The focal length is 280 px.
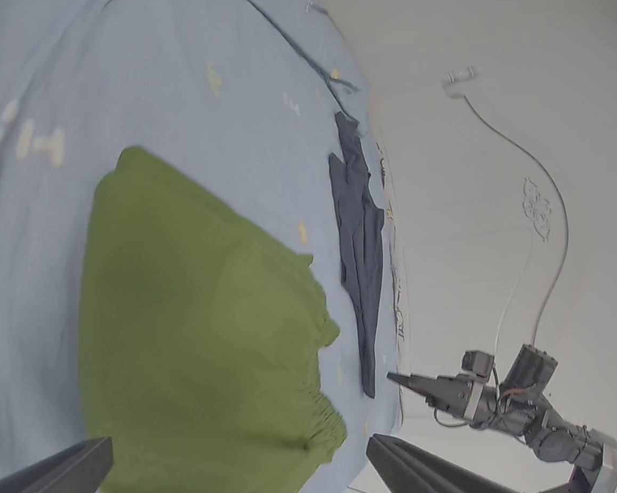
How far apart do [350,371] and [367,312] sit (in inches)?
5.45

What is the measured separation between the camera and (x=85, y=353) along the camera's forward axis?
102mm

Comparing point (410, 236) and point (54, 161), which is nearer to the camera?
point (54, 161)

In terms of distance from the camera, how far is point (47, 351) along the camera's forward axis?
0.309 feet

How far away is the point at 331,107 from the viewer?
730mm

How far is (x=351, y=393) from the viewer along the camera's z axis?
0.470 m

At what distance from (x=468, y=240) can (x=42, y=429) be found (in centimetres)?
113.4

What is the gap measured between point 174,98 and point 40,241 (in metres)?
0.182

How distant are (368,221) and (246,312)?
59.1 cm

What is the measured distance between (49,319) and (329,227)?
17.56 inches

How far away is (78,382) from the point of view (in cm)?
10.3

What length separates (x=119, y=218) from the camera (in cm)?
13.2

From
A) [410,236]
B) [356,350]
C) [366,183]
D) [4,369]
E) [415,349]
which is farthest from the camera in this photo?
[410,236]

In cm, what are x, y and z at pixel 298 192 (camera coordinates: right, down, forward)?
(-1.4, -8.0, 41.9)

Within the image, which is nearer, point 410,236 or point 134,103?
point 134,103

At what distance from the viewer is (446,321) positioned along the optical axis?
0.903m

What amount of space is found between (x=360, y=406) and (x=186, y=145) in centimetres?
54.9

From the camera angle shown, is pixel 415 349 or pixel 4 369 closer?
pixel 4 369

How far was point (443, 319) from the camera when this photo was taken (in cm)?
91.3

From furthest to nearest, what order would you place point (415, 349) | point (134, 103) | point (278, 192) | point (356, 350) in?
point (415, 349) > point (356, 350) > point (278, 192) > point (134, 103)

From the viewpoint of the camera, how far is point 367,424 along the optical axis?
539mm

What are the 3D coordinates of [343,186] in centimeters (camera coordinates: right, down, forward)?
(7.5, -13.0, 61.3)

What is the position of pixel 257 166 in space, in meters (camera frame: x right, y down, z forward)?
(-0.058, -0.097, 0.330)
